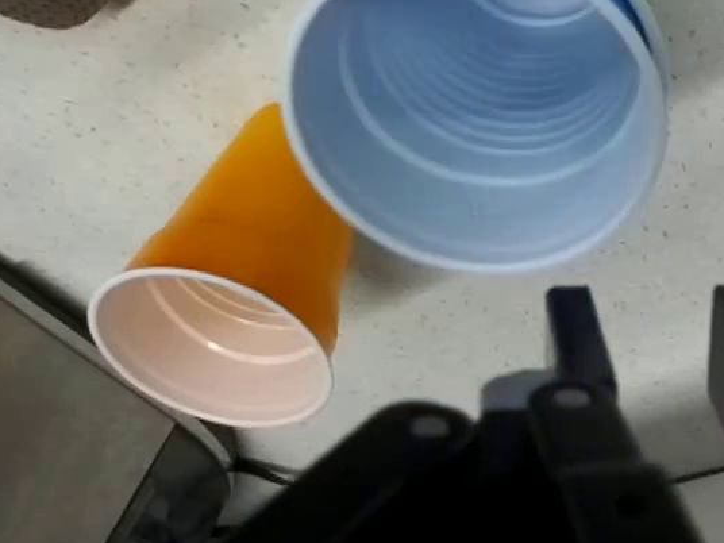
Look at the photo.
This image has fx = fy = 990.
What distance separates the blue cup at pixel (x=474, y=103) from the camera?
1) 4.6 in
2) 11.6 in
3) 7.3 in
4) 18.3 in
2) 11.6 in
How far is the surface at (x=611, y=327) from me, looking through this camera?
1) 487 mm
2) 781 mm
1) 487 mm
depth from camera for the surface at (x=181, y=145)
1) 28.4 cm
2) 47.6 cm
2) 47.6 cm
